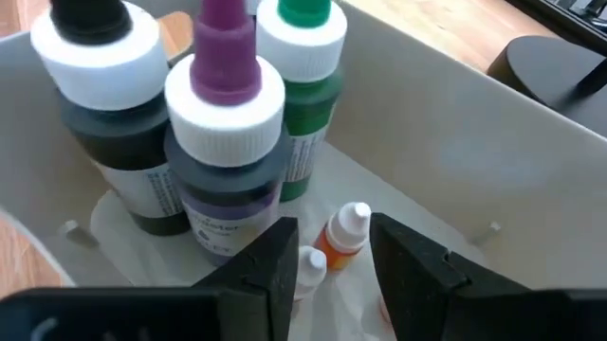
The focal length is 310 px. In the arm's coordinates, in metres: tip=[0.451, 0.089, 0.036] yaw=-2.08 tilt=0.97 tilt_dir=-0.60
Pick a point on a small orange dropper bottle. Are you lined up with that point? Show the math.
Small orange dropper bottle: pixel (343, 235)
Where the gripper would land if it went straight down: (324, 245)
Gap right in the picture: about 0.007 m
Gap up in the picture: about 0.002 m
Picture right, in the arm's axes = (cos(yaw), sin(yaw)) = (cos(-2.08), sin(-2.08)) = (-0.487, -0.873)
Picture up, in the arm's axes = (-sin(yaw), cos(yaw)) = (0.873, -0.487)
Move = gap right * picture right + gap up * picture up = 0.007 * (-0.487, -0.873) + 0.002 * (0.873, -0.487) = (-0.002, -0.007) m
Target = tip + move = (0.451, 0.089) + (-0.002, -0.007) = (0.449, 0.082) m
Distance to move = sqrt((-0.002)^2 + (-0.007)^2) = 0.007 m
Lined up (within 0.02 m)? 0.007 < 0.02, so yes
